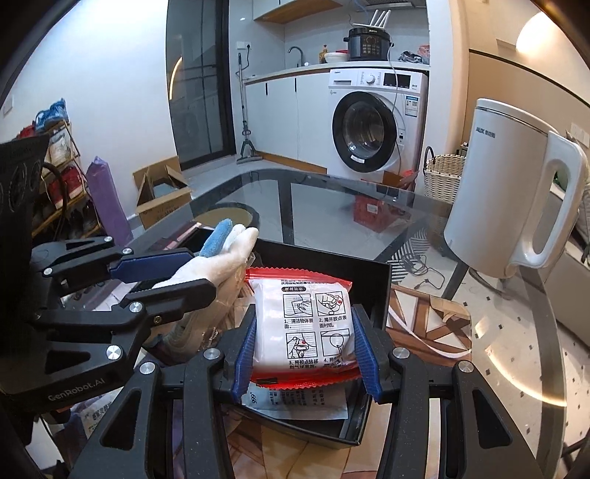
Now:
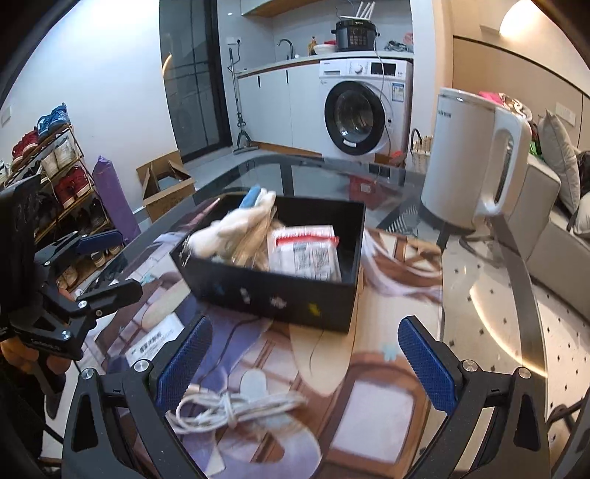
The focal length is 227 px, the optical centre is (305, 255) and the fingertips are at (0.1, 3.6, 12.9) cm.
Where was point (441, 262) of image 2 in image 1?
[469, 331]
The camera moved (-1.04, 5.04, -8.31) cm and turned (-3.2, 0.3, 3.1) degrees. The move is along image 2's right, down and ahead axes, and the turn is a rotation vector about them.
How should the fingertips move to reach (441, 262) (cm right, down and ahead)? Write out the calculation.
Match in image 1: (469, 331)
Lens distortion: too large to triangulate
Depth ≈ 26.0 cm
Right of the camera ≈ 17.8 cm
Down from the camera ≈ 0.9 cm
Offset = (right, down, depth) − fingertips = (17.8, 0.9, 26.0) − (0.1, 3.6, 12.9) = (17.7, -2.7, 13.1) cm
Would the fingertips close on that exact spot? no
